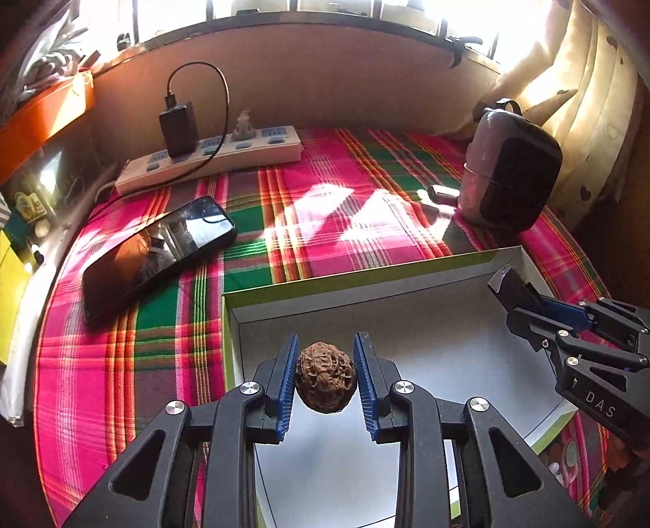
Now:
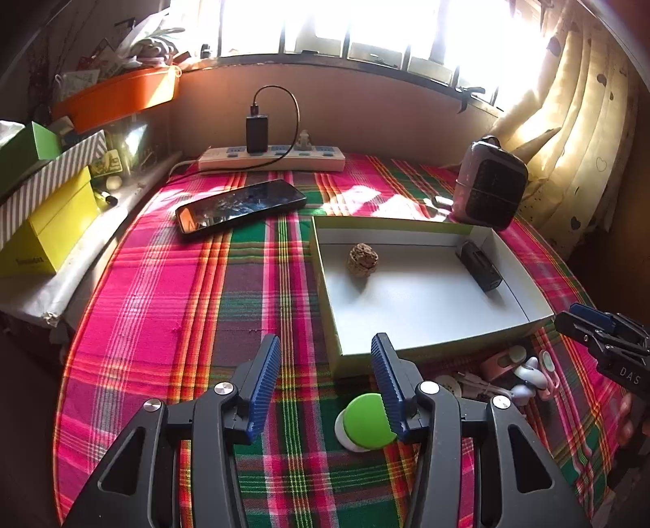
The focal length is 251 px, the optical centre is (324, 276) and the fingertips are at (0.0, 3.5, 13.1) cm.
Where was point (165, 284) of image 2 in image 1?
[83, 399]
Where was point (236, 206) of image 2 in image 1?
[139, 265]
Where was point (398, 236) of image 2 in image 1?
[379, 289]
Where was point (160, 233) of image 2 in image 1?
[71, 314]
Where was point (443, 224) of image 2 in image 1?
[453, 256]
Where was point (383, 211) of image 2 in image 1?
[358, 229]
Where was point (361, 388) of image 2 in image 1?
out of view
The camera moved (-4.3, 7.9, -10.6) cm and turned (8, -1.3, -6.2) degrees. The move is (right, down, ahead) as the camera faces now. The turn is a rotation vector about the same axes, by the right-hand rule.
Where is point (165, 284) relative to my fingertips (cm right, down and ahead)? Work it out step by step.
In image 1: (83, 399)
Lens distortion: too large to triangulate
Depth ≈ 20.0 cm
Right of the camera ≈ -14.8 cm
Down from the camera ≈ 0.8 cm
From the fingertips = (right, down, depth) − fingertips = (-14.8, 0.8, 20.0) − (0.0, 3.5, 13.1) = (-14.8, -2.7, 6.9) cm
Would closing now pinch that exact spot? no
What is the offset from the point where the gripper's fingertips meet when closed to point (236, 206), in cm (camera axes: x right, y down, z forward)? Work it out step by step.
In image 1: (139, 265)
Lens distortion: too large to triangulate
Depth ≈ 27.9 cm
Right of the camera ≈ -10.6 cm
Down from the camera ≈ -8.3 cm
From the fingertips = (right, down, depth) − fingertips = (-10.6, -8.3, 27.9) − (0.0, 3.5, 13.1) = (-10.6, -11.8, 14.8) cm
Would closing now pinch that exact spot? no
